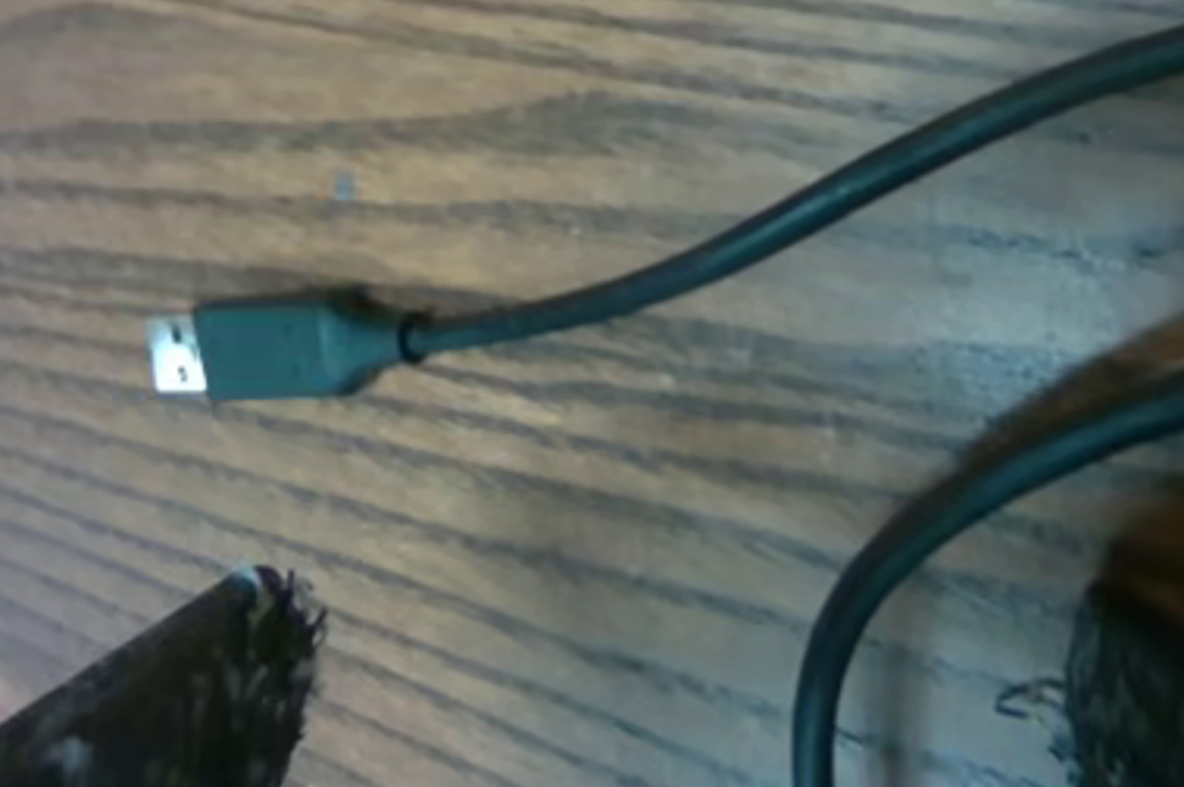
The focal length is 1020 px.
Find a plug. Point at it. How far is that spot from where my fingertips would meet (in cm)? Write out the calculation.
Where the fingertips would meet: at (702, 629), depth ≈ 9.5 cm
Plug: at (307, 345), depth ≈ 13.7 cm
Forward = object depth - fingertip depth = 13.7 - 9.5 = 4.2 cm
Right of the fingertips ≈ -5.3 cm
Down from the fingertips ≈ -2.3 cm
Straight-line distance = sqrt(forward^2 + right^2 + down^2) = sqrt(4.2^2 + (-5.3)^2 + (-2.3)^2) = 7.1 cm
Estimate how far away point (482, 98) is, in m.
0.128
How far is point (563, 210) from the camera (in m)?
0.123
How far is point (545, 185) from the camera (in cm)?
12.4
